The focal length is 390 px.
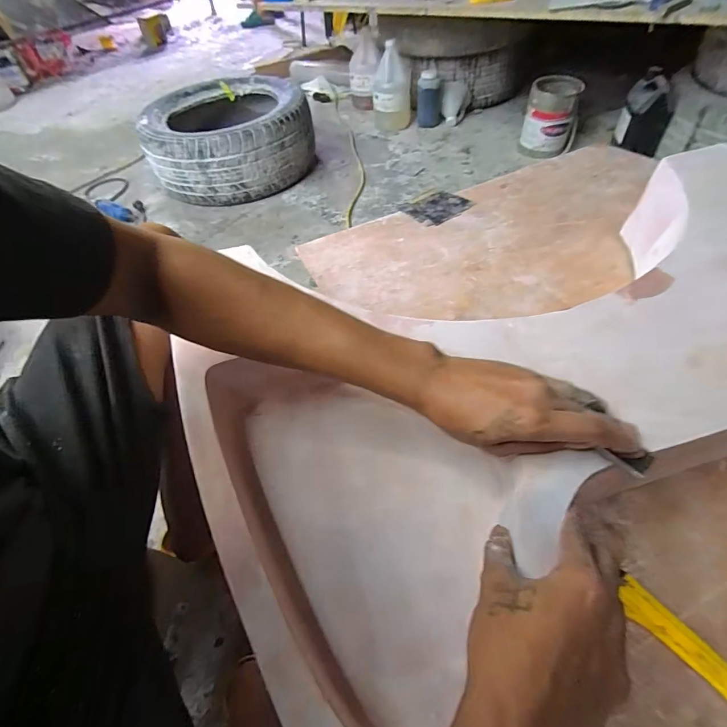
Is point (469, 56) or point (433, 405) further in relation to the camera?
point (469, 56)

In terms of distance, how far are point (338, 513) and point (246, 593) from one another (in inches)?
4.73

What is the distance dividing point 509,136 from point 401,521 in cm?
166.9

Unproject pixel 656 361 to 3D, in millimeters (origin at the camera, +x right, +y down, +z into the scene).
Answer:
(273, -2, 367)

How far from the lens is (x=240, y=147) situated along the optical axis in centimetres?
123.5

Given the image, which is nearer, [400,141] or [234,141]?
[234,141]

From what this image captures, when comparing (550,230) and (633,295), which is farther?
(550,230)

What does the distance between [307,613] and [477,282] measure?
1.720 ft

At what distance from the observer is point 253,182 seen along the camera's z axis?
1.299m

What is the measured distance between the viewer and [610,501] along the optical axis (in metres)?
0.415

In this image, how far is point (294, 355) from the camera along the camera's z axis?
0.318m

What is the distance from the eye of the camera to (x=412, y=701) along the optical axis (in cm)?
28.8

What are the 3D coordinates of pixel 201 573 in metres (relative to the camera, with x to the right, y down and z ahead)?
(-0.253, 0.329, 0.617)

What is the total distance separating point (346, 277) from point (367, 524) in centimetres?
42.9

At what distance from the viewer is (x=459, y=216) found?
76.9 cm

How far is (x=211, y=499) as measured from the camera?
310 millimetres

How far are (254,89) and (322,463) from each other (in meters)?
1.639

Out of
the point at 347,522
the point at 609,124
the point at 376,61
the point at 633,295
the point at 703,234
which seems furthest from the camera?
the point at 376,61

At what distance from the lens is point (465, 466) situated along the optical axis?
38.8 centimetres

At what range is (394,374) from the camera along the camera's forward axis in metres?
0.315

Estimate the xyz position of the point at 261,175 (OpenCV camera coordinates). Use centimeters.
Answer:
(-33.9, -62.7, 131.2)

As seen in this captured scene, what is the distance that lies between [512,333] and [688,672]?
31.6cm

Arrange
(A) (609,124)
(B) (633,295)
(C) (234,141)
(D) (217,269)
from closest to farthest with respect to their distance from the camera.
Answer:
1. (D) (217,269)
2. (B) (633,295)
3. (C) (234,141)
4. (A) (609,124)
